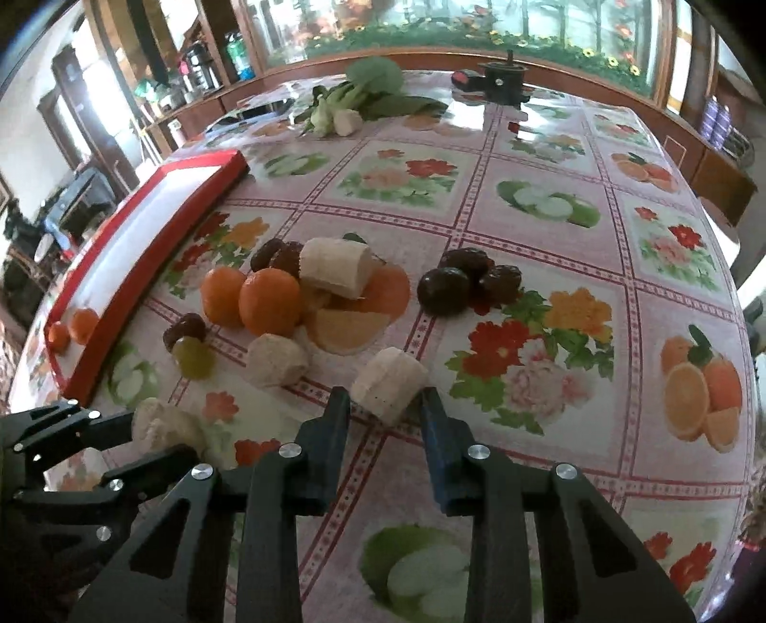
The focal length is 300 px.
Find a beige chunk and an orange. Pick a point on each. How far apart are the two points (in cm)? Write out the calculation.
Beige chunk: pixel (392, 377), depth ≈ 11.4 cm
Orange: pixel (269, 295), depth ≈ 13.6 cm
Offset in the image plane ≈ 6.8 cm
Depth offset = 13.6 − 11.4 = 2.2 cm
Straight-line distance = √(offset in the image plane² + depth offset²) = √(6.8² + 2.2²) = 7.1 cm
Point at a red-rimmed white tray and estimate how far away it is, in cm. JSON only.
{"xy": [161, 215], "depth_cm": 26.7}
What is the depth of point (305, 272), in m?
0.155
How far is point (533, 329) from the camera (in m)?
0.138
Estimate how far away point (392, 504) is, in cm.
10.7
